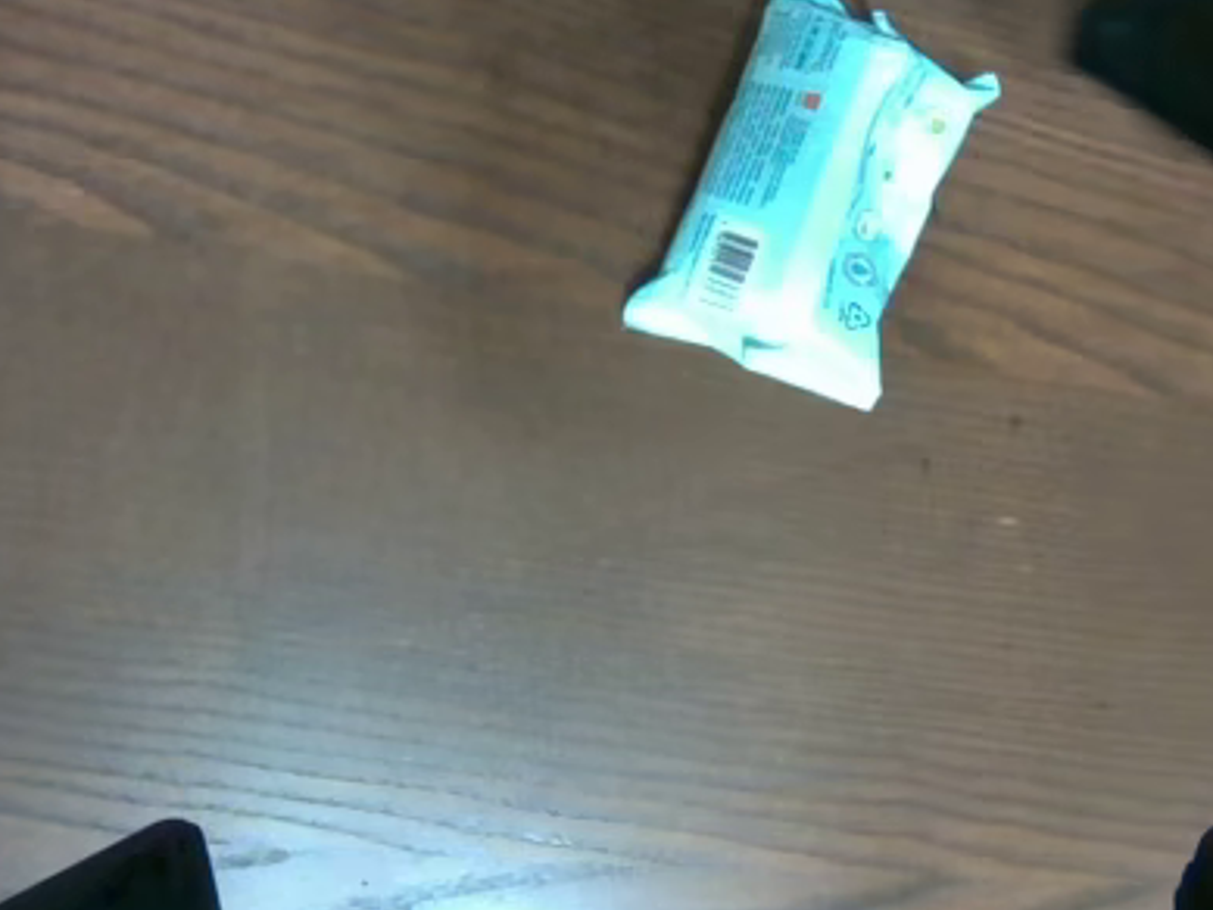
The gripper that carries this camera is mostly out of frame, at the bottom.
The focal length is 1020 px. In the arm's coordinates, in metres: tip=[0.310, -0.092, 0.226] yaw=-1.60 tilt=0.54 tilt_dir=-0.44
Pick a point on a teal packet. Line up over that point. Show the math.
Teal packet: at (768, 288)
Where the gripper would land: (514, 649)
Gap right in the image ≈ 0.073 m
Gap up in the image ≈ 0.113 m
Image right, in the arm's axes = (cos(yaw), sin(yaw)) = (cos(-1.60), sin(-1.60)) = (-0.029, -1.000)
Image up, in the arm's axes = (-sin(yaw), cos(yaw)) = (1.000, -0.029)
Move = gap right × image right + gap up × image up = 0.073 × (-0.029, -1.000) + 0.113 × (1.000, -0.029) = (0.111, -0.076) m
New position = tip + move = (0.310, -0.092) + (0.111, -0.076) = (0.421, -0.168) m
Distance to move = √(0.111² + (-0.076)²) = 0.135 m
Lined up to begin with (within 0.02 m)? 0.135 ≥ 0.02, so no
